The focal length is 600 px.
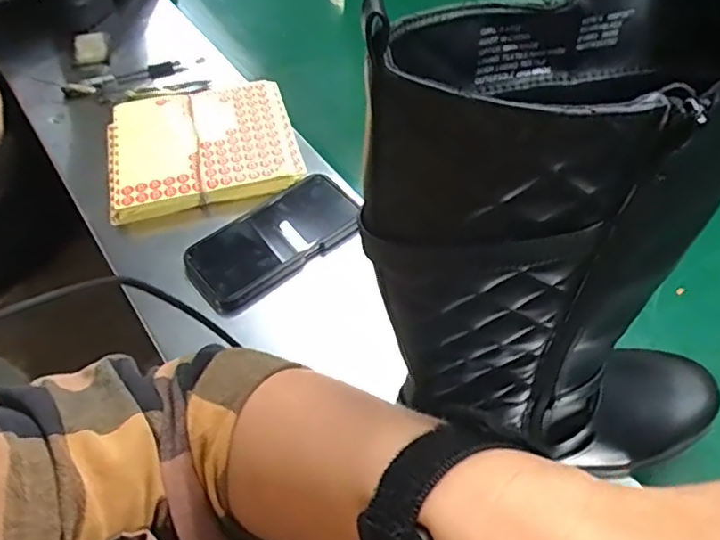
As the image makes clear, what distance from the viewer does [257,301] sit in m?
0.543

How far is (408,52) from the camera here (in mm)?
206

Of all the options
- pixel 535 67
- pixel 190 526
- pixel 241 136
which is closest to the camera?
pixel 535 67

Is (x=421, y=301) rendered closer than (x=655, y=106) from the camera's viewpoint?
No

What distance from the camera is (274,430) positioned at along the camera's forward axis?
24.8 centimetres

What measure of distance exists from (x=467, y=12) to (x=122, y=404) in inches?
8.56

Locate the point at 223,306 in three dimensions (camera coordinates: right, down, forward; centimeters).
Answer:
(-12.1, 3.3, 52.7)

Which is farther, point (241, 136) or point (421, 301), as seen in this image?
point (241, 136)

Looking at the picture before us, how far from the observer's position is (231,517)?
0.259 m

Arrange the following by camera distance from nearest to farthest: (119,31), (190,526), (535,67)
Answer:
(535,67), (190,526), (119,31)

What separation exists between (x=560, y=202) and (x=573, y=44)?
2.85 inches

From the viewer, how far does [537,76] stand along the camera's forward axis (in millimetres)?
240

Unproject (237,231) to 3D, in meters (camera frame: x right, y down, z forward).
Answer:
(-0.116, -0.037, 0.567)

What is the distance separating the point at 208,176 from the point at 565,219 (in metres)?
0.444

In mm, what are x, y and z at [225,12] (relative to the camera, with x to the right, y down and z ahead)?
(-180, -346, 805)

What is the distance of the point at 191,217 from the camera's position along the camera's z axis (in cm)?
60.4

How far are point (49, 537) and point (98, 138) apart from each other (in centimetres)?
55.1

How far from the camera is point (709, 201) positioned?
0.245 m

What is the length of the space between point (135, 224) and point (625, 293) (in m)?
0.476

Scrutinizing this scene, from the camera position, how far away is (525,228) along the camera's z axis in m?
0.216

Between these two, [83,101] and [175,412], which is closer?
[175,412]

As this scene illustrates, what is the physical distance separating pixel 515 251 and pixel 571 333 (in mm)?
83

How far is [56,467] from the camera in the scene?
0.230 metres
